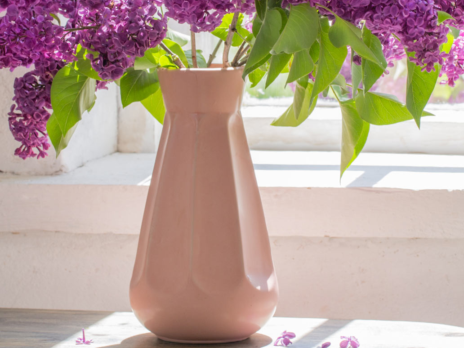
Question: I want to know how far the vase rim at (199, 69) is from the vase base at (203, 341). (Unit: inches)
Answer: They're about 9.8 inches apart.

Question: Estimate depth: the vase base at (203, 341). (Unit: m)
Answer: 1.101 meters.

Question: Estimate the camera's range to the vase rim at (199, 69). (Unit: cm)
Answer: Its depth is about 110.4 centimeters.

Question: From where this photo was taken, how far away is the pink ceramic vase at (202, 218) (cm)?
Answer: The pink ceramic vase at (202, 218) sits about 108.7 centimeters away.

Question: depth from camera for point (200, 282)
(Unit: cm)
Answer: The depth is 107.7 centimeters.

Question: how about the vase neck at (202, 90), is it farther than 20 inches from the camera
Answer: yes

